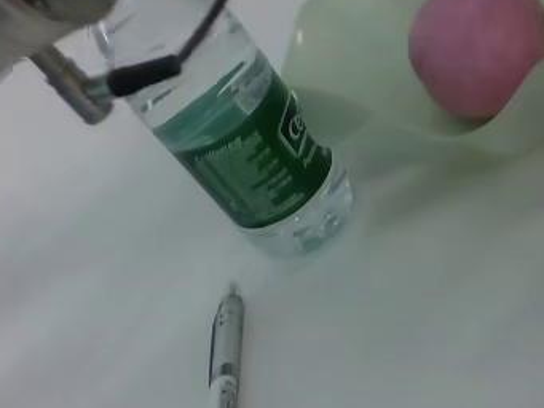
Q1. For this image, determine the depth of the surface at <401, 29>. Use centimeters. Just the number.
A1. 51.2

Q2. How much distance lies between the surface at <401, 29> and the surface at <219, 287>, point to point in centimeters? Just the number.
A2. 16.6

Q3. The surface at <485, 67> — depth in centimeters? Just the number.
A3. 41.8

